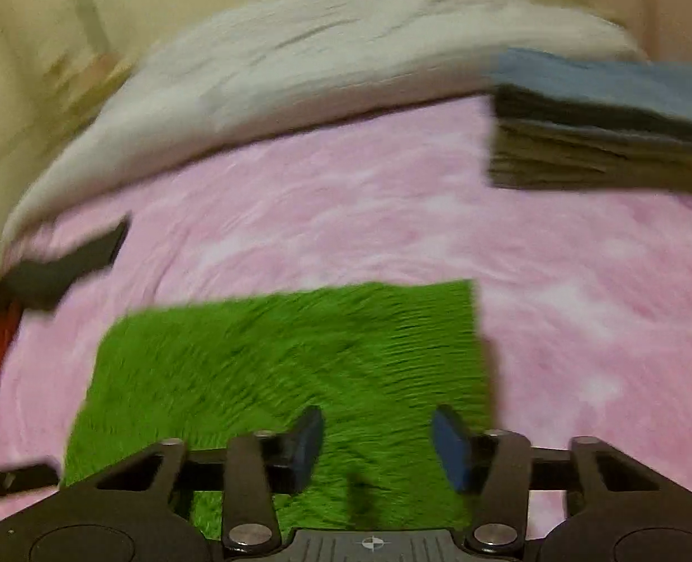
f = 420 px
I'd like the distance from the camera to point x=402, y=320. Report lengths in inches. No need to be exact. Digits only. 9
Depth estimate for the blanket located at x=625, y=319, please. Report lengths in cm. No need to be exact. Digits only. 24
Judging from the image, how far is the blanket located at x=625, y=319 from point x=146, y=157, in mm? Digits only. 841
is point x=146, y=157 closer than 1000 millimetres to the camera Yes.
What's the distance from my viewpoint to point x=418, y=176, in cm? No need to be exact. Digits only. 48
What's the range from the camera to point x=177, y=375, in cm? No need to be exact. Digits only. 25
